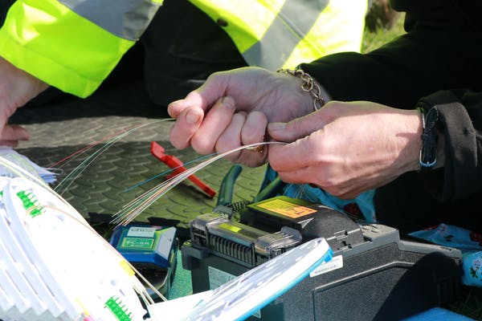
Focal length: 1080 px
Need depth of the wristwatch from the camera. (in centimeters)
86.9
